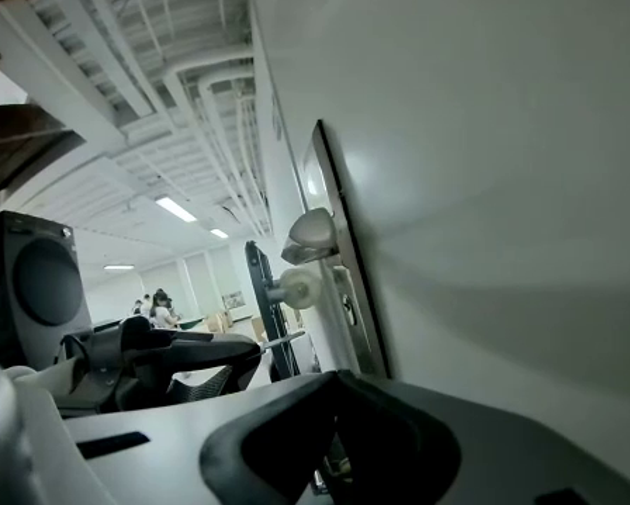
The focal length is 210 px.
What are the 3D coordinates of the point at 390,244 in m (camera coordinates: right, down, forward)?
(0.053, -0.006, 0.144)

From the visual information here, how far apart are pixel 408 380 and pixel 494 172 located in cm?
18.1

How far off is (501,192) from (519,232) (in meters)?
0.02

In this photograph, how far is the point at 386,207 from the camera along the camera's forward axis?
13.7 cm

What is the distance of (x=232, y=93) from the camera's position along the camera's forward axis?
1.27 meters

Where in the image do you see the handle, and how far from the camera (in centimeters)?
[311, 237], 10.4 centimeters

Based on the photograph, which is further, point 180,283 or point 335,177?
point 180,283

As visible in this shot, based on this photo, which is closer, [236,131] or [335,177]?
[335,177]

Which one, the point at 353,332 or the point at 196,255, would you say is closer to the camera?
the point at 353,332

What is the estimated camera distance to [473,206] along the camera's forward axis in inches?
2.82

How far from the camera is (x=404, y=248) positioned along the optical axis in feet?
0.42

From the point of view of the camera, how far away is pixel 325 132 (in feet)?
0.66

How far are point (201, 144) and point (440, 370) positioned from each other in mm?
2096

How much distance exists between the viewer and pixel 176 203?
2.91 metres

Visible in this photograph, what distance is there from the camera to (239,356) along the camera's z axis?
0.17m

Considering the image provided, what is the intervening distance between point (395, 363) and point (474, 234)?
158 millimetres

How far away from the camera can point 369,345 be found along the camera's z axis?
0.672 feet

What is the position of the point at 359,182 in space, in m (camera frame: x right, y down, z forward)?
(0.035, -0.057, 0.164)
